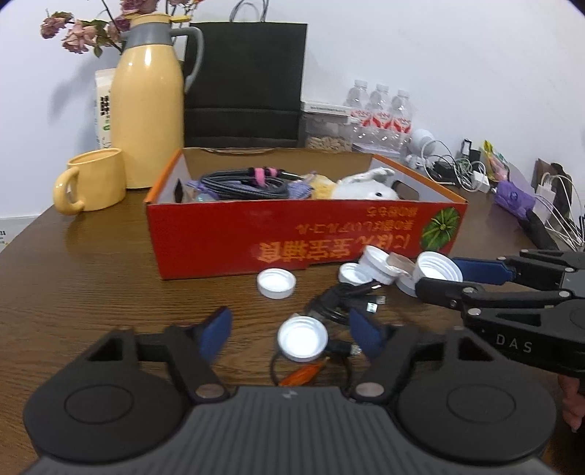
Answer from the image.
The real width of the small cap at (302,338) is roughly 1.2 in.
